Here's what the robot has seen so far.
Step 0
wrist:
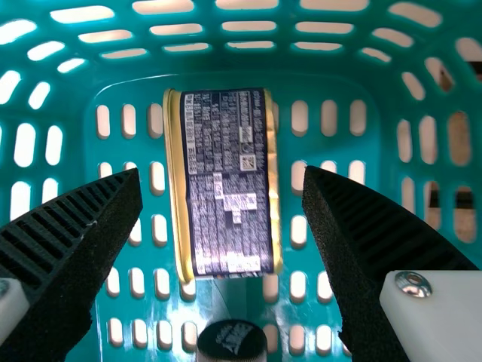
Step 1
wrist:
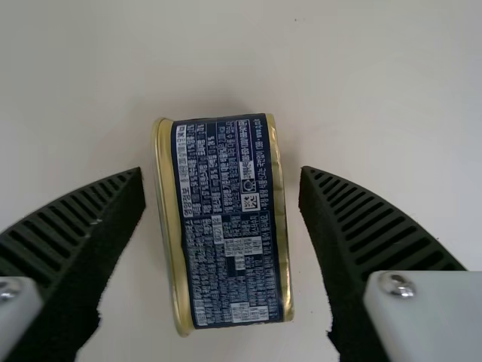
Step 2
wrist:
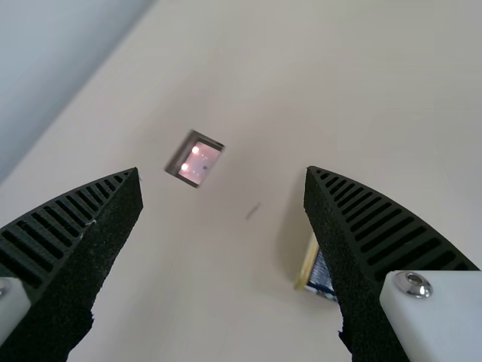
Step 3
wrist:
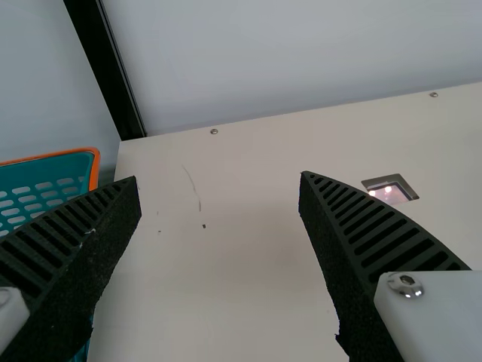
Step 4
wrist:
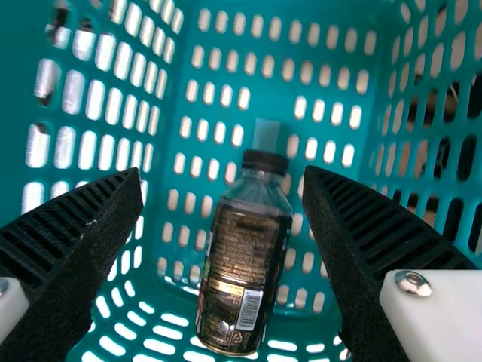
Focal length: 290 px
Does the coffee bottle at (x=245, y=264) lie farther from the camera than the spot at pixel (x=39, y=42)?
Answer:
Yes.
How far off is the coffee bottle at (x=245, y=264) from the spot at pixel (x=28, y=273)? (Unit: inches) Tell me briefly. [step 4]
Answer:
Straight line: 6.7 in.
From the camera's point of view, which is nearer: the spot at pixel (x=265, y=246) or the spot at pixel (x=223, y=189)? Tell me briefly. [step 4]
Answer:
the spot at pixel (x=265, y=246)
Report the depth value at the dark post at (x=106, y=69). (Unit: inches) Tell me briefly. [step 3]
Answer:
Approximately 16.8 in.
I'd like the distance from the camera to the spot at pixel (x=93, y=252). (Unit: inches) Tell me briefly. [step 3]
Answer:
Maybe 3.7 in.
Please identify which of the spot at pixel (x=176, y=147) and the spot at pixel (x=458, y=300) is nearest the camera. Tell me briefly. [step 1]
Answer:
The spot at pixel (x=458, y=300) is nearer the lens.
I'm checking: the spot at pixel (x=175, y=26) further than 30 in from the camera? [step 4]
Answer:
No.
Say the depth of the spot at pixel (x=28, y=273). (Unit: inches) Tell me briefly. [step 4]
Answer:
About 2.9 in from the camera.
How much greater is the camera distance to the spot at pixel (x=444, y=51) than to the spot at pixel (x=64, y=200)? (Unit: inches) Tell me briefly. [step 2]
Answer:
It's 9.5 in deeper.
